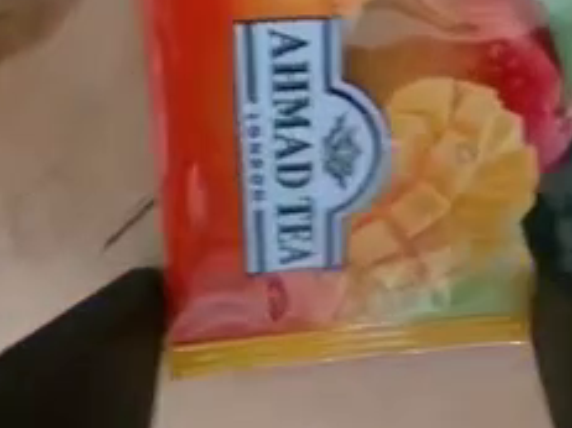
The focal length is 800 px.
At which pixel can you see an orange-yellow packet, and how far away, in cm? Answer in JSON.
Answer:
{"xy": [446, 102], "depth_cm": 8.6}

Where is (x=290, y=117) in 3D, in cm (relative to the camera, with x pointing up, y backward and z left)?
(1.0, -8.4, 0.0)

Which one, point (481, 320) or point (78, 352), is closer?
point (78, 352)

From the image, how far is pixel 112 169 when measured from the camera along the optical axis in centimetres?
8.9

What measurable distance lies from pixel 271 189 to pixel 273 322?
0.018 meters

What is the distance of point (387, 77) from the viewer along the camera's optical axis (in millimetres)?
83

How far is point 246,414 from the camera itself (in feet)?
0.349

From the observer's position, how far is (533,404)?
0.110 meters

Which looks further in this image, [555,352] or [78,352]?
[555,352]

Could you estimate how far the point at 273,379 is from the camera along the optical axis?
0.343ft

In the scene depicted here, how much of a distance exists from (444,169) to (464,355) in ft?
0.095

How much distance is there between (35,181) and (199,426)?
4.0cm

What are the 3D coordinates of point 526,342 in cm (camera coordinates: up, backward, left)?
(-1.7, -10.6, -3.1)

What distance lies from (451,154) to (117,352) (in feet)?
0.138

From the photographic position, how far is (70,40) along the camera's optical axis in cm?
8.3

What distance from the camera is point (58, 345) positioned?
0.081 m

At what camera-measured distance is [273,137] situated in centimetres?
8.5
